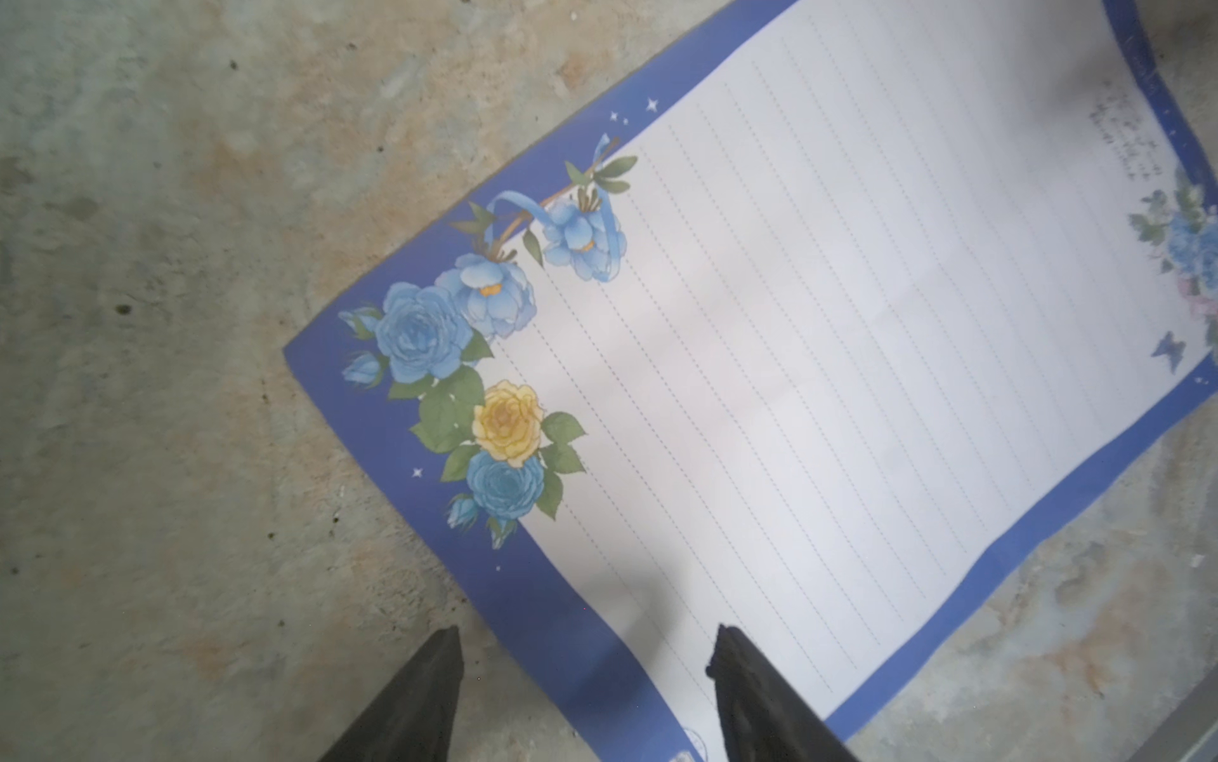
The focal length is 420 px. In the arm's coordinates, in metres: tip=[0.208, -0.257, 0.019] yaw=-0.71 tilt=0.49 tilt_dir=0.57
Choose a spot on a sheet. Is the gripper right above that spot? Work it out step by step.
Sheet: at (793, 340)
Spot straight below the gripper: (575, 619)
Offset right in the picture: about 0.059 m
Offset up in the picture: about 0.068 m
Picture right, in the arm's axes = (cos(yaw), sin(yaw)) = (cos(-0.71), sin(-0.71)) = (0.758, -0.652)
Picture up, in the arm's axes = (-sin(yaw), cos(yaw)) = (0.652, 0.758)
Move = offset right * picture right + offset up * picture up = 0.059 * (0.758, -0.652) + 0.068 * (0.652, 0.758) = (0.089, 0.013) m
Goal = tip + move = (0.208, -0.257) + (0.089, 0.013) = (0.297, -0.244) m
Distance to move = sqrt(0.089^2 + 0.013^2) = 0.090 m
Lined up (within 0.02 m)? 0.090 >= 0.02, so no
